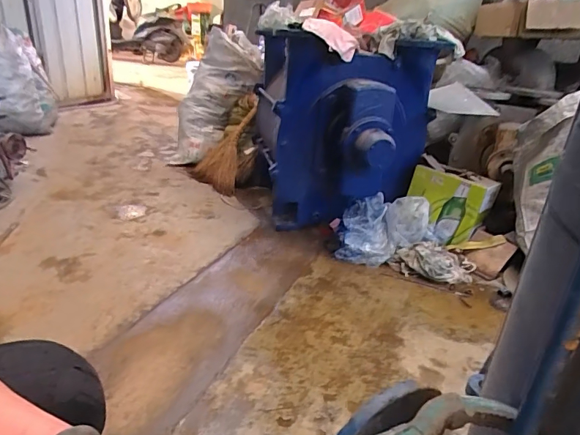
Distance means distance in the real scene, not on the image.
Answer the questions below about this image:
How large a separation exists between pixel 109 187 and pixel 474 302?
161.6cm

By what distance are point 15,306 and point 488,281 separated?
4.944 ft

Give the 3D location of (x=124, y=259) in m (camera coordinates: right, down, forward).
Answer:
(-0.561, 0.144, 1.464)

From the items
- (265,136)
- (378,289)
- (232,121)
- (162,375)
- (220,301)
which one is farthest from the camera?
(232,121)

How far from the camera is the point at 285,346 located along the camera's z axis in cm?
113.5

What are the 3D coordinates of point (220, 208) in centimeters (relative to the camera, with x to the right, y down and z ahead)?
(-31.1, -3.9, 195.5)

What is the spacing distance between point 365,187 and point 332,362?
0.768 meters

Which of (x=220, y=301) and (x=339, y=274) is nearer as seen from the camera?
(x=220, y=301)

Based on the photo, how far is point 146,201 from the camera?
1957 mm

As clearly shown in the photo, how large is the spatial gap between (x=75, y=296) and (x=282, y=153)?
87.1 cm

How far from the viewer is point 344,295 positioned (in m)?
1.383

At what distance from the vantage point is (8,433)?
0.282 m

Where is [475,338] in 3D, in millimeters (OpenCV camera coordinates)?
(527, 345, 1232)

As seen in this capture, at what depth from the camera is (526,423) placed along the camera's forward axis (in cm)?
27.8

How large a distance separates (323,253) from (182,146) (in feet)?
3.977

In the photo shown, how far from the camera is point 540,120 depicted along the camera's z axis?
160.8cm

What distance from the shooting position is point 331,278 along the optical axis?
147.3 centimetres

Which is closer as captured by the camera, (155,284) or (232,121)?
(155,284)

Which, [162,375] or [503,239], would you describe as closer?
[162,375]

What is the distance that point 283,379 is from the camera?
3.388 feet

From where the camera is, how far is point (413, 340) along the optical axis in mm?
1224

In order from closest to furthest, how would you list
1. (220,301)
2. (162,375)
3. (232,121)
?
(162,375)
(220,301)
(232,121)

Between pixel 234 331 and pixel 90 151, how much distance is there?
1.949m
